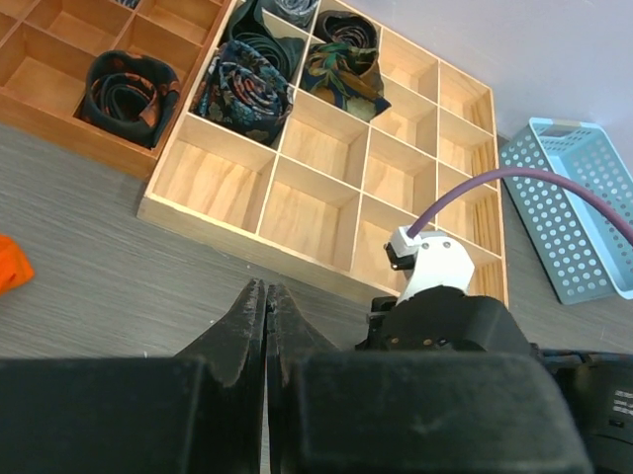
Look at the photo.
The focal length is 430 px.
> how far ahead along the gripper direction is the light wooden tray at [299, 204]
0.277 metres
